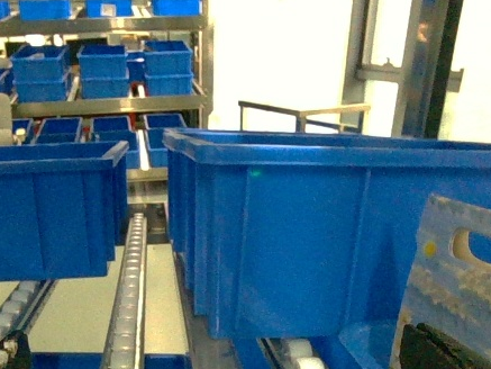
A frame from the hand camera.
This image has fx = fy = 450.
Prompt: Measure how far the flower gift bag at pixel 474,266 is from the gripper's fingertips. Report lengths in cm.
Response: About 24.4 cm.

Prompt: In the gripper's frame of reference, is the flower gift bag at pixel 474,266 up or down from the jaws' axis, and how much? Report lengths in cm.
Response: Down 8.2 cm.

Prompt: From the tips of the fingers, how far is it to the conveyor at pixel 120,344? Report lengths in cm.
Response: About 37.8 cm.

